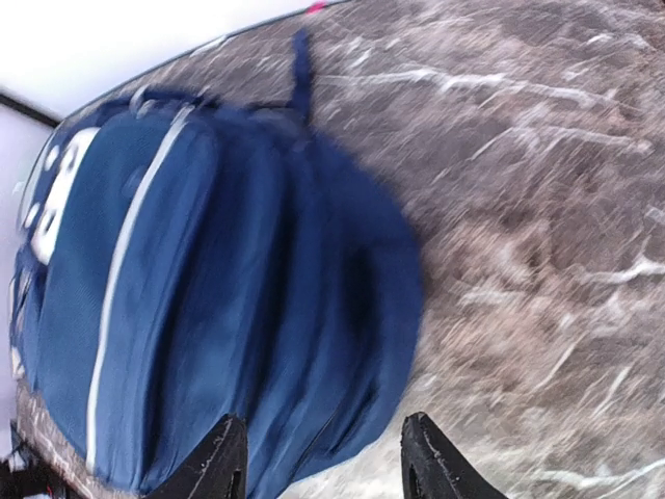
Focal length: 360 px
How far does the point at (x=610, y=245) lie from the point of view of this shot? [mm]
212 mm.
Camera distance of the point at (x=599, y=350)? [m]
0.202 m.
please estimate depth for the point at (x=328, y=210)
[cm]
20.2 cm.
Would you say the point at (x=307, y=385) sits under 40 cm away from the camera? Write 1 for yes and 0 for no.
1
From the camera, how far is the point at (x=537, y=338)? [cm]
22.4 cm.
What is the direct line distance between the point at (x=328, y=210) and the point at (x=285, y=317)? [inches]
2.7 in.
